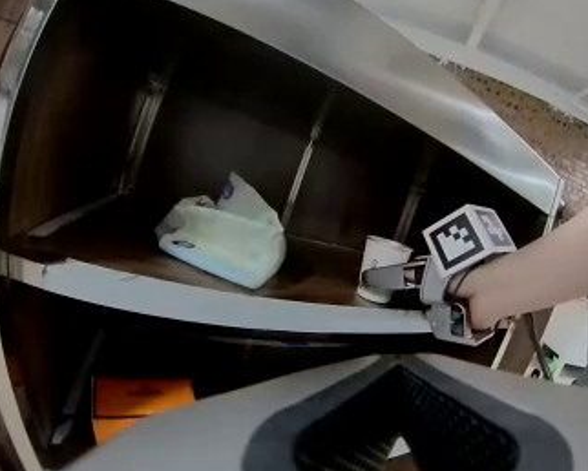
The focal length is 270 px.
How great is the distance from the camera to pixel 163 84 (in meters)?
0.536

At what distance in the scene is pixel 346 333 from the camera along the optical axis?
0.321m

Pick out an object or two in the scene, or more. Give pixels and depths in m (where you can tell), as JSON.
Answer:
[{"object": "dark shelf board", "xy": [207, 294], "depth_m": 0.283}, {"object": "orange box", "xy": [141, 398]}, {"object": "white plastic bag", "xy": [223, 240], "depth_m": 0.347}]

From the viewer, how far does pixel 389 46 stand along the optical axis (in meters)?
0.213

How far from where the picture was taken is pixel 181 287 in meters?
0.279

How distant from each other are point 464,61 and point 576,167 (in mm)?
1408

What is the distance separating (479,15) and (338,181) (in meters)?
2.104

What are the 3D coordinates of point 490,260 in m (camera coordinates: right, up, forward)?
(0.201, -0.028, 0.237)

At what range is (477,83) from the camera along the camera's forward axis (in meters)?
1.796

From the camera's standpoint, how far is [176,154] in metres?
0.577

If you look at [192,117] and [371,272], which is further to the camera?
[192,117]

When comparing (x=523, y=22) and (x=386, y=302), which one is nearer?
(x=386, y=302)

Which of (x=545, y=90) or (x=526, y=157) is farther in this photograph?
(x=545, y=90)

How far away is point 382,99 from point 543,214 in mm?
391

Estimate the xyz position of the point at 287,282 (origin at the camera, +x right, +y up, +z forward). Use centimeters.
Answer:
(-0.9, -6.1, 36.9)

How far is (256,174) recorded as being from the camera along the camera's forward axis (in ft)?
2.043

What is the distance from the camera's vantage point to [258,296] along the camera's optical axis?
0.301 metres

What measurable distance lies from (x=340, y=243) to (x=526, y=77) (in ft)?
8.175
